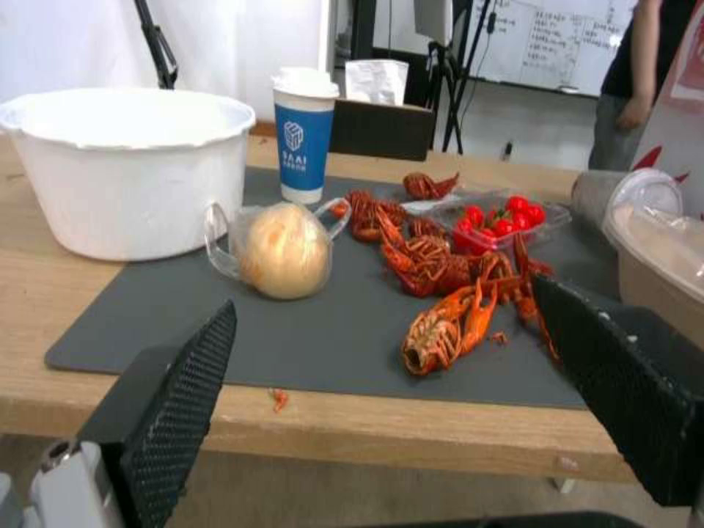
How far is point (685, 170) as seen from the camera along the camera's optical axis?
486 mm

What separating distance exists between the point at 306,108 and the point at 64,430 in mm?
327

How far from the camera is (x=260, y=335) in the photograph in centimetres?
28.0

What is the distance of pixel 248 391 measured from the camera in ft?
0.79

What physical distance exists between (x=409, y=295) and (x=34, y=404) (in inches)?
11.04

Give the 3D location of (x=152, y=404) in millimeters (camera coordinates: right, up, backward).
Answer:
(-42, -21, -76)

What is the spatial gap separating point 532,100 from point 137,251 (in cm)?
293.0

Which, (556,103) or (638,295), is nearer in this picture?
(638,295)

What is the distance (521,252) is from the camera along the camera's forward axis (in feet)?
1.28

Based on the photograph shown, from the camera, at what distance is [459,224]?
414 millimetres

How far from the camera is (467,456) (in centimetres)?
23.2

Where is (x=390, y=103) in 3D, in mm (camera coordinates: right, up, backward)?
(80, 255, -726)

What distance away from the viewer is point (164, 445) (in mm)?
78

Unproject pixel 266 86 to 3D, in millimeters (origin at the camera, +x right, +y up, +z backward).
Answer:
(-170, 283, -729)

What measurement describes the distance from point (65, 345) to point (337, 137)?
53.4 cm

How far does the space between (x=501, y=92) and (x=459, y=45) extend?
91.5 centimetres

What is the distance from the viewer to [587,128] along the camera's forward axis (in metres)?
2.72

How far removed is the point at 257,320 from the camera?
294 mm

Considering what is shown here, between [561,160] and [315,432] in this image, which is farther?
[561,160]

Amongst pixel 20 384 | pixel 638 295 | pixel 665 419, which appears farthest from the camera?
pixel 638 295

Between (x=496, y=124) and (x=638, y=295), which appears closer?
(x=638, y=295)

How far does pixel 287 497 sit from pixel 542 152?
270.0cm

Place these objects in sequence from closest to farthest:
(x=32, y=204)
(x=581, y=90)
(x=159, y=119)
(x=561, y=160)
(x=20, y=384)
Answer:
(x=20, y=384)
(x=32, y=204)
(x=159, y=119)
(x=581, y=90)
(x=561, y=160)
